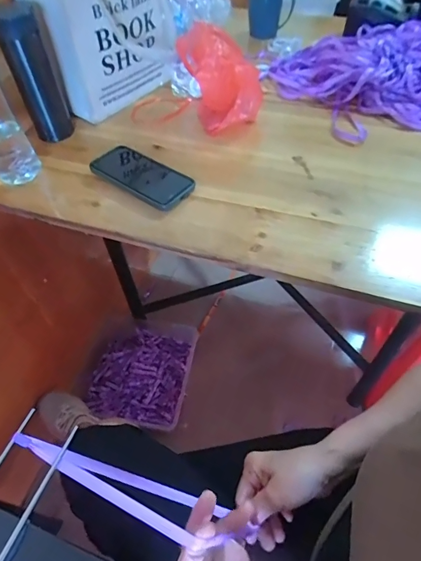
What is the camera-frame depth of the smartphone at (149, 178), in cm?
59.7
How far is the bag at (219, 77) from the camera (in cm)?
64.3
